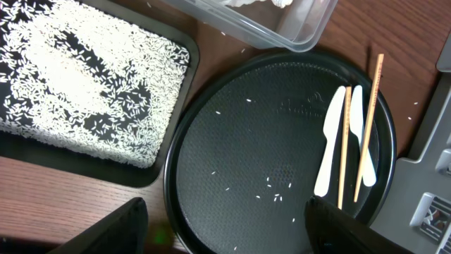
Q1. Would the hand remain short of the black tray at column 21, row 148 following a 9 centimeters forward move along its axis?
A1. yes

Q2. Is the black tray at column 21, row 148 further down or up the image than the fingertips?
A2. up

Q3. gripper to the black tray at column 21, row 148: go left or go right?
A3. left

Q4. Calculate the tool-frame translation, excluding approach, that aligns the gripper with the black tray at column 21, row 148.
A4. 23.2 centimeters left and 6.2 centimeters down

